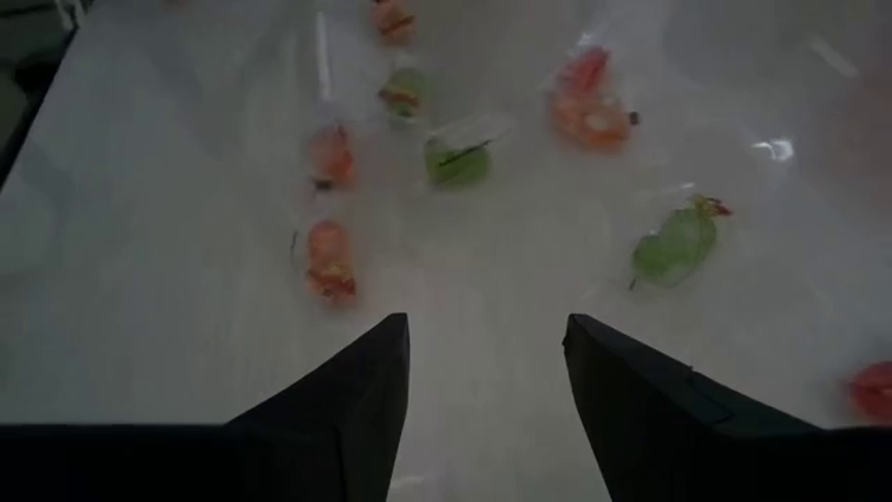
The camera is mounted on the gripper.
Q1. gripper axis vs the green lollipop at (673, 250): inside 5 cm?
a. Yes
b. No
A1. b

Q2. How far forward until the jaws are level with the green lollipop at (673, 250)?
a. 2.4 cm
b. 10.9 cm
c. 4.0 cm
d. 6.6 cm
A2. b

